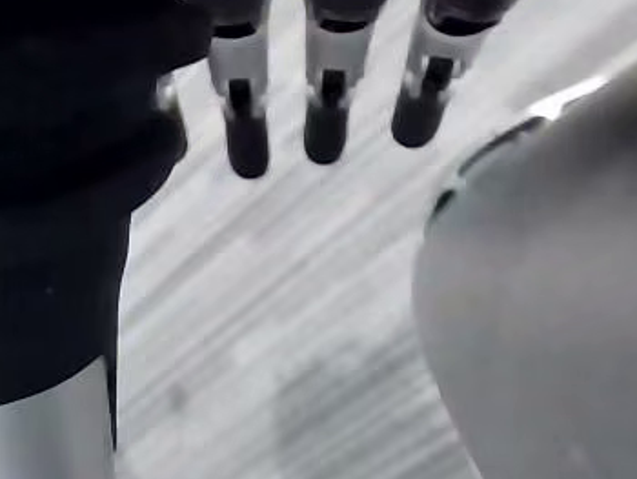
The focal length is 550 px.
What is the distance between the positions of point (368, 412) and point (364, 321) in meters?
0.10

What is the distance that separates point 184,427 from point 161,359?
9.3 centimetres

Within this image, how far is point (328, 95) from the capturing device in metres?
0.16

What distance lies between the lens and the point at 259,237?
681mm

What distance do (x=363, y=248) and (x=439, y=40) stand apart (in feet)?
1.64

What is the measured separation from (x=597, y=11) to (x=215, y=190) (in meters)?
0.47

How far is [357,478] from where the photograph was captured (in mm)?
600

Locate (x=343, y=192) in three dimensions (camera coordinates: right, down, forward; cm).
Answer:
(2.8, -5.5, 64.1)

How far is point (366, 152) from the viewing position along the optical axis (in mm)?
633

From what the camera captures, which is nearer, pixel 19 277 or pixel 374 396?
pixel 19 277

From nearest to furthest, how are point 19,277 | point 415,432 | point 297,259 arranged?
point 19,277, point 415,432, point 297,259

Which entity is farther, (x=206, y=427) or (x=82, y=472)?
(x=206, y=427)

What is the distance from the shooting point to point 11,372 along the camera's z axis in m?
0.06

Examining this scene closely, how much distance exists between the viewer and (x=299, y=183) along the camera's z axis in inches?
26.22

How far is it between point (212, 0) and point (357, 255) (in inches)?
21.80

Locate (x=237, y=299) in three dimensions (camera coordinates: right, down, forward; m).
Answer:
(-0.102, 0.075, 0.686)

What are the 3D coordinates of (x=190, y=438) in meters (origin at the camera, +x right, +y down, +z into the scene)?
(-0.164, 0.253, 0.696)

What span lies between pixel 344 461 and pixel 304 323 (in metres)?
0.16

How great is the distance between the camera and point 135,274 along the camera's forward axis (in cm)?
76.0

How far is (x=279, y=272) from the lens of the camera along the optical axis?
66.5 cm

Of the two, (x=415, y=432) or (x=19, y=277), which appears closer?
(x=19, y=277)

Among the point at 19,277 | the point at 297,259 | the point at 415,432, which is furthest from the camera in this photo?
the point at 297,259

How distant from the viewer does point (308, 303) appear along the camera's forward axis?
0.65m
